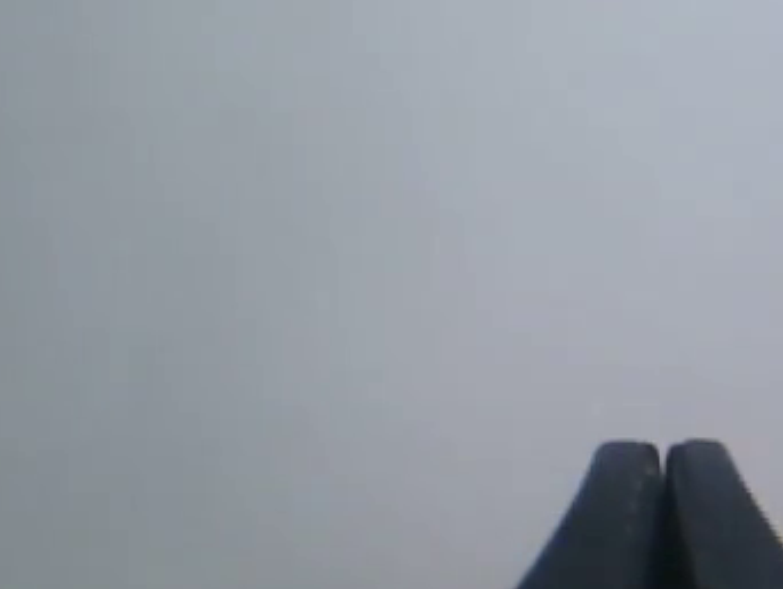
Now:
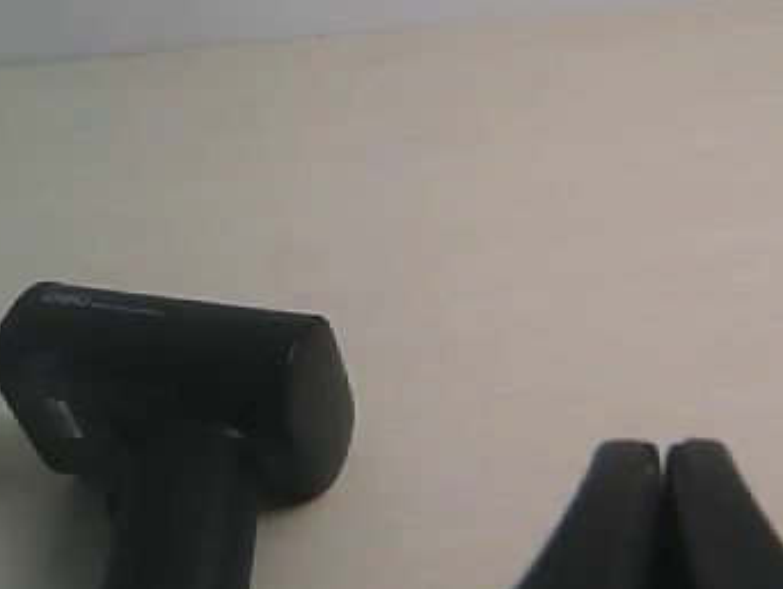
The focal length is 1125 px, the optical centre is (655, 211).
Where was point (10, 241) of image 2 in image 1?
out of view
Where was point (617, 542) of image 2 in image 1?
on the gripper
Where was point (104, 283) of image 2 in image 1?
out of view
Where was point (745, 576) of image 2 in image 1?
on the gripper
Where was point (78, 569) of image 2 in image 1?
out of view
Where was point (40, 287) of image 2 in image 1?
out of view
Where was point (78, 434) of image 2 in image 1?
out of view
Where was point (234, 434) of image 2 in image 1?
out of view
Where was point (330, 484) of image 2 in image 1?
out of view
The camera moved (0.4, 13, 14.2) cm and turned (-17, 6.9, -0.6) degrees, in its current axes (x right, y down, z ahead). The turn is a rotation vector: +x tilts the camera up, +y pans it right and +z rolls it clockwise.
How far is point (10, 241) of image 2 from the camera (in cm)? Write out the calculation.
In image 1: out of view, so can't triangulate
Depth by eye ~ 51.1 cm
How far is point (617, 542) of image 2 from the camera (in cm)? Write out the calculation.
In image 1: it moves with the camera, so can't triangulate
Depth by eye ~ 9.3 cm
